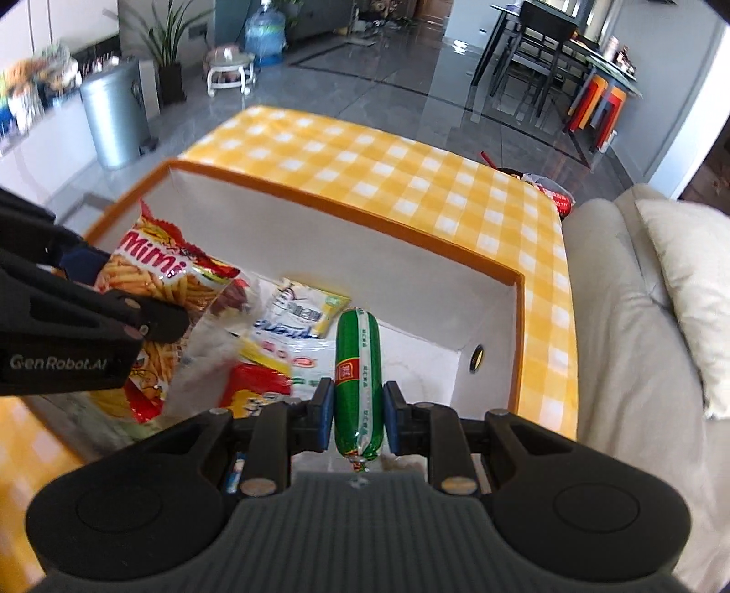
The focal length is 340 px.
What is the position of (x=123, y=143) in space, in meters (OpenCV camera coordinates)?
(-0.914, -0.634, 0.972)

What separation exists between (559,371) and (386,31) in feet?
14.364

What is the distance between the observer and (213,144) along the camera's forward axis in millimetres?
449

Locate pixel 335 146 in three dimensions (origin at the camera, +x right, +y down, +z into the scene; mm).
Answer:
(-39, -245, 478)

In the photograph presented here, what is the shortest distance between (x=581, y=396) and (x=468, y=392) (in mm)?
341

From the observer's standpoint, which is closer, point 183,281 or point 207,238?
point 183,281

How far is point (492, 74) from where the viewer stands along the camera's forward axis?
2384mm

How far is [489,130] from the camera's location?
166.7 cm

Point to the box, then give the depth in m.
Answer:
[347, 210], 0.225 m

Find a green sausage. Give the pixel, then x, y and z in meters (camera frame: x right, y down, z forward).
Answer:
(358, 370), at (-0.001, 0.026, 0.142)

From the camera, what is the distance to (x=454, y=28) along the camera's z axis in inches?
122.86

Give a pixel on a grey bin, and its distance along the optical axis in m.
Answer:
(114, 114), 0.854 m

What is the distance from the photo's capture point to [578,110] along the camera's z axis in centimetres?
179.8

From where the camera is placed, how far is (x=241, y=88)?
1.456 meters

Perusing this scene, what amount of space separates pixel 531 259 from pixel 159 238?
1.350 feet

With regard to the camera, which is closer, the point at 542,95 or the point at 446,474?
the point at 446,474

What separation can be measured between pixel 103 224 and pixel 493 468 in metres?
0.271

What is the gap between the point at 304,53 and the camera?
6.827 ft

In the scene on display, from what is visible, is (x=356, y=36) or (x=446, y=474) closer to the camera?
(x=446, y=474)

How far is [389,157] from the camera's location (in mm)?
481
